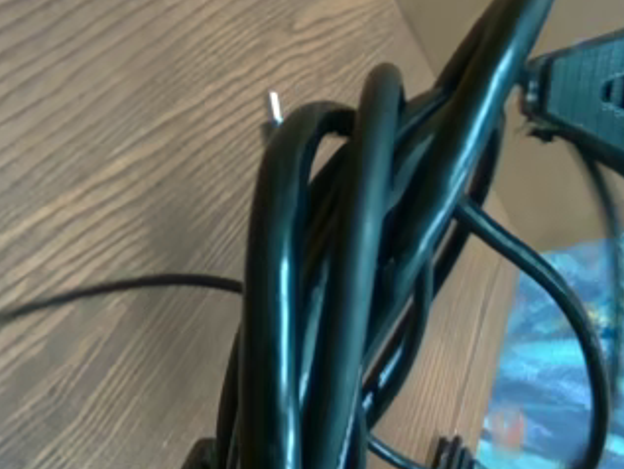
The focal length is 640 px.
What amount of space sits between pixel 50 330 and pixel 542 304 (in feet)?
2.65

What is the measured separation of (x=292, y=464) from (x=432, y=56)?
791 mm

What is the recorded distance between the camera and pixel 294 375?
74 mm

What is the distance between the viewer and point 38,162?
33.2cm

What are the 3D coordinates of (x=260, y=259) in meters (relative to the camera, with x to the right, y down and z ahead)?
(-0.006, 0.003, 0.077)

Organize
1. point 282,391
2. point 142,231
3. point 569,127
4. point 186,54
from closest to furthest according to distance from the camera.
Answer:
point 282,391 < point 569,127 < point 142,231 < point 186,54

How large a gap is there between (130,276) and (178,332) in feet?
0.14

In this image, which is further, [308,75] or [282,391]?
[308,75]

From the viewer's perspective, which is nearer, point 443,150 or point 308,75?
point 443,150

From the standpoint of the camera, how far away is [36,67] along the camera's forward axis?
0.35 metres

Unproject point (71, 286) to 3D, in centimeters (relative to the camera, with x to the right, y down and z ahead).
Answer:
(-12.6, 2.7, 32.7)

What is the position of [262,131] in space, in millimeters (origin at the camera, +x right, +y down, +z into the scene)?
(-39, -80, 498)

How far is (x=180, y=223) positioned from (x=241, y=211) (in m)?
0.06

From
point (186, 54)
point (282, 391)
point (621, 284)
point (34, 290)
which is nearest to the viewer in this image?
point (282, 391)

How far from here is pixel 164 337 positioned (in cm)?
36.6

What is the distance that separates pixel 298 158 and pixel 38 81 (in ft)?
1.03

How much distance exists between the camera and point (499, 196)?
87.8 cm

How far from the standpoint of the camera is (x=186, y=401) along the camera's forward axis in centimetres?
36.6

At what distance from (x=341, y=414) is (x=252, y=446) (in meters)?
0.01

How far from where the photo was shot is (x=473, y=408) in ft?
2.13

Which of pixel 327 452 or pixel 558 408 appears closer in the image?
pixel 327 452

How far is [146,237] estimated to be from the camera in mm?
377

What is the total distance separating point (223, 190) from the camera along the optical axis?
0.44 meters
